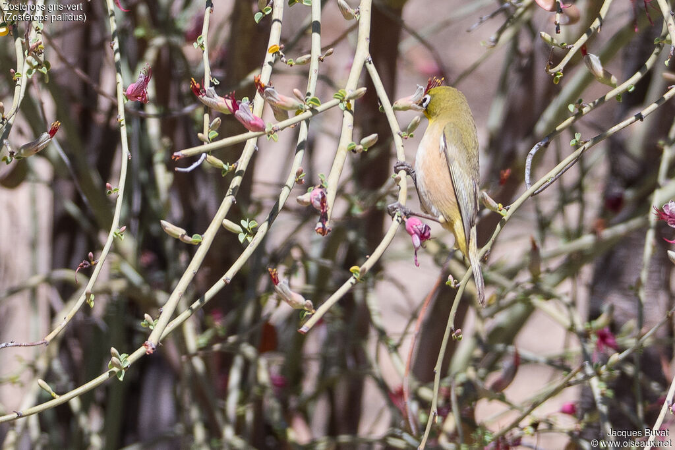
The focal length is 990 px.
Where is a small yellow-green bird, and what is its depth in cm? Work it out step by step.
Location: (451, 170)
Endpoints: (437, 79), (483, 306)
Span in pixels = √((483 - 437)² + (306 - 79)²) = 232 px
Real span ≈ 10.8 cm
Distance from the camera = focal length × real span / span in pixels = 990 × 10.8 / 232 = 46.1 cm
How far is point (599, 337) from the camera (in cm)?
52.6
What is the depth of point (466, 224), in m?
0.446
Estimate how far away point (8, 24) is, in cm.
35.9
